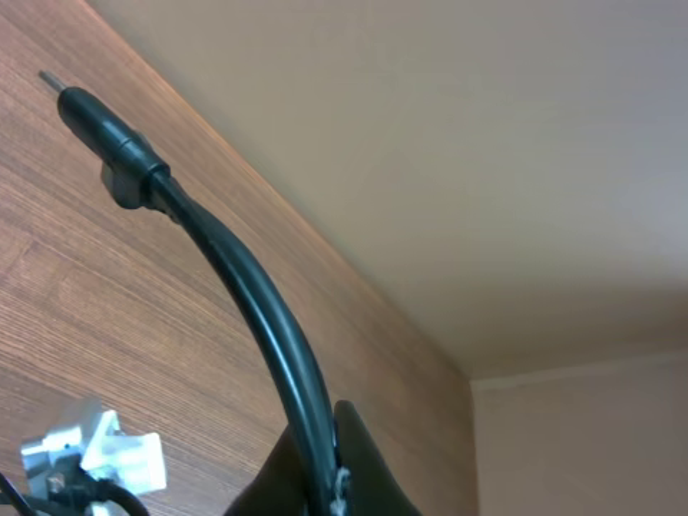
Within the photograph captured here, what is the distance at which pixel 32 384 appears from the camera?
355mm

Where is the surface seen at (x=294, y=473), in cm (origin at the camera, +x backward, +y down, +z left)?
(-6.4, 3.0, 0.7)

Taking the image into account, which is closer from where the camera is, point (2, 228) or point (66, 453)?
point (66, 453)

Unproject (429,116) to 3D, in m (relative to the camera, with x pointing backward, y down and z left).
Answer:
(-0.589, -0.178, -0.107)

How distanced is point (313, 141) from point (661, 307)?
677 millimetres

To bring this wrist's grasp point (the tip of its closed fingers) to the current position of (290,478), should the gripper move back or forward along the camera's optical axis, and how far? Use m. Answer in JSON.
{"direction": "back", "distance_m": 0.033}

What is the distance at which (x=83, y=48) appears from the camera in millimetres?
490

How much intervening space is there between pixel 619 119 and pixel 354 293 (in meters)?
0.45

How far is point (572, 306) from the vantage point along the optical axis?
2.795ft

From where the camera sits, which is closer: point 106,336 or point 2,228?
point 2,228

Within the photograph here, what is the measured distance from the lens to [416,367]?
0.91 m

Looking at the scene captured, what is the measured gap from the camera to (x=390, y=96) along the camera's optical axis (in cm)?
57.4

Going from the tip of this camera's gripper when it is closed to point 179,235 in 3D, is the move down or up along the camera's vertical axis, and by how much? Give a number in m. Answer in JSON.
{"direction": "up", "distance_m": 0.059}

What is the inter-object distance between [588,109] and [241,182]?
44.7 centimetres

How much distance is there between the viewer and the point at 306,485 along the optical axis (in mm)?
63

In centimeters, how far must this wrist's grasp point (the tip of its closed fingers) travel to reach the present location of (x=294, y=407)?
2.5

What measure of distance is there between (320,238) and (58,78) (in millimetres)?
421

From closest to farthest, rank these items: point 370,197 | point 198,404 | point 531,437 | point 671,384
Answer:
point 198,404 → point 370,197 → point 671,384 → point 531,437

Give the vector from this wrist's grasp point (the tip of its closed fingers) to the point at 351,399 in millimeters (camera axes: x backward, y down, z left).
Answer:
(-604, 178, -15)

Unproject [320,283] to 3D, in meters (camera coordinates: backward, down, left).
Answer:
(-0.723, 0.039, 0.037)

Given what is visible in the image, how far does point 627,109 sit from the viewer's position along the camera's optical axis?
21.72 inches

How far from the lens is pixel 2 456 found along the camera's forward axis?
0.33 m

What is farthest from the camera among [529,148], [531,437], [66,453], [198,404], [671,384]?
[531,437]

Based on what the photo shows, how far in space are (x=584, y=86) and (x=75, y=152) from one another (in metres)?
0.55

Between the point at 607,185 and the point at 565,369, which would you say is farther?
the point at 565,369

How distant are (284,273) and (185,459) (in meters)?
0.28

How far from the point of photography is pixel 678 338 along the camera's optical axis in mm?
889
